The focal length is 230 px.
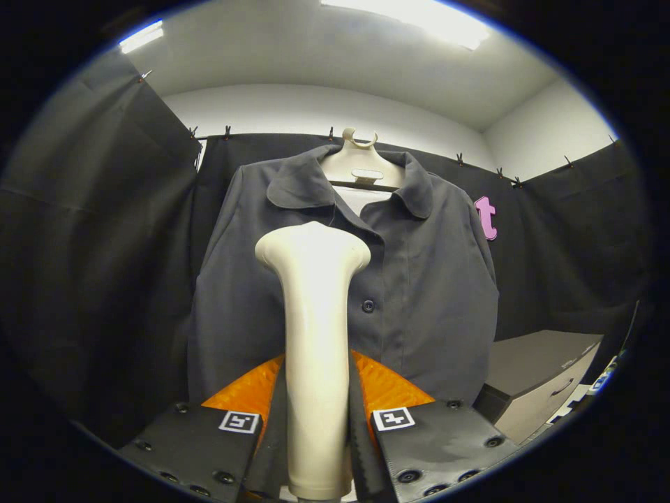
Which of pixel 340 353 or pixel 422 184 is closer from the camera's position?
pixel 340 353

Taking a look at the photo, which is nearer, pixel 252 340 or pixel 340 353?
pixel 340 353

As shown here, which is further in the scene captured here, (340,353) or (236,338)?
(236,338)

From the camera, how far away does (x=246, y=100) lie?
5.729 feet

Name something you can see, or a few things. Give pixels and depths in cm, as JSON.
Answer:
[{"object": "steamer", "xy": [313, 335], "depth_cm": 11.3}, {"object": "dark shirt", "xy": [425, 279], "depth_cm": 29.9}]

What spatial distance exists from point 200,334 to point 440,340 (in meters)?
0.308

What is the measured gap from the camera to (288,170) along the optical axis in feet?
1.066

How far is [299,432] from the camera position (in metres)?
0.071

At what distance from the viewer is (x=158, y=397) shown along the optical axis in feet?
1.601

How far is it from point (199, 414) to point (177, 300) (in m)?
0.999

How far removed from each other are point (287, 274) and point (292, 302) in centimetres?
2.2

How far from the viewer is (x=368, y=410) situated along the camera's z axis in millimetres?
72

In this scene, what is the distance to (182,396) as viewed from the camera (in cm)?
63.2

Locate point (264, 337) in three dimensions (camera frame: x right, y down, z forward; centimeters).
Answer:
(-8.2, 11.5, 24.2)

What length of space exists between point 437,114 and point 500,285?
94.51 inches

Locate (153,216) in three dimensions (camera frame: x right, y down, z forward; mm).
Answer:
(-692, -164, 666)

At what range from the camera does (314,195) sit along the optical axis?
300 mm

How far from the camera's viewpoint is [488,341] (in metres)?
0.270
